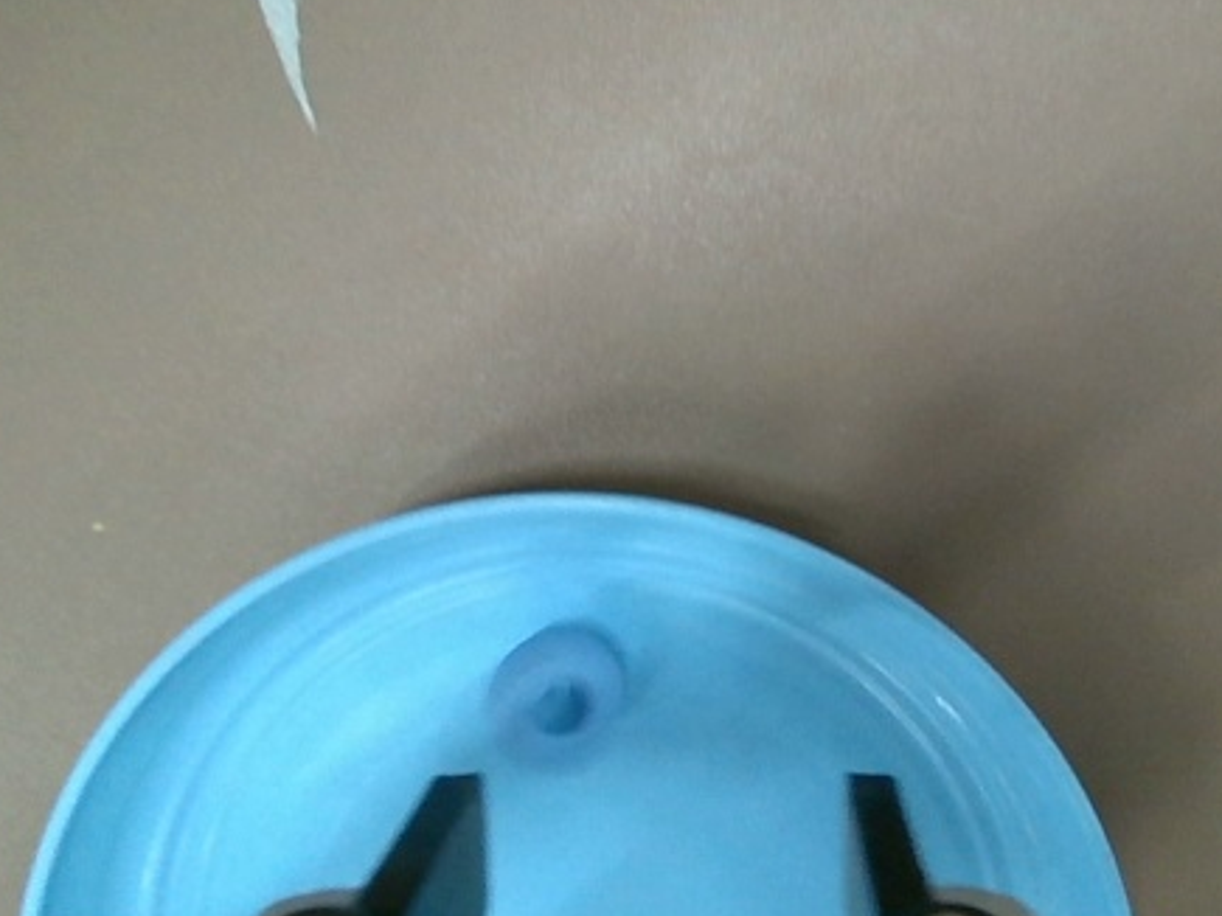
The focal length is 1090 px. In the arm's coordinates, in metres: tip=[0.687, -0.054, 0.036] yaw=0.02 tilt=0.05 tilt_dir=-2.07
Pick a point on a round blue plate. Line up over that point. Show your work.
Round blue plate: pixel (948, 717)
Spot straight below the gripper: (680, 726)
Offset right in the image ≈ 0.048 m
Offset up in the image ≈ 0.004 m
Image right, in the arm's axes = (cos(yaw), sin(yaw)) = (cos(0.02), sin(0.02)) = (1.000, 0.020)
Image up, in the arm's axes = (-sin(yaw), cos(yaw)) = (-0.020, 1.000)
Move = offset right × image right + offset up × image up = 0.048 × (1.000, 0.020) + 0.004 × (-0.020, 1.000) = (0.048, 0.005) m
Goal = tip + move = (0.687, -0.054) + (0.048, 0.005) = (0.735, -0.049) m
Distance to move = √(0.048² + 0.005²) = 0.048 m
Lined up to begin with (within 0.02 m)? 0.048 ≥ 0.02, so no
